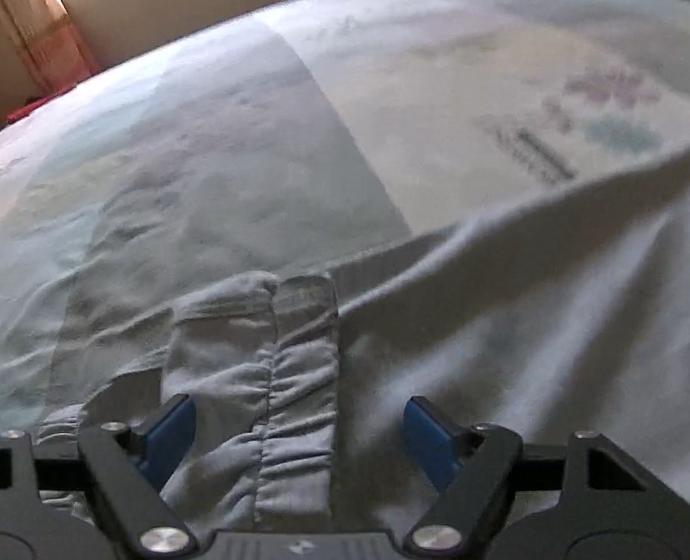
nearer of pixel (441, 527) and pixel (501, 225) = pixel (441, 527)
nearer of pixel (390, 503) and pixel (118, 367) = pixel (390, 503)
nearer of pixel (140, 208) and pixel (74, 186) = pixel (140, 208)
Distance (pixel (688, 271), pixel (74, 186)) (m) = 0.55
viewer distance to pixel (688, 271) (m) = 0.19
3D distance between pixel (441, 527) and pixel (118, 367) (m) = 0.21
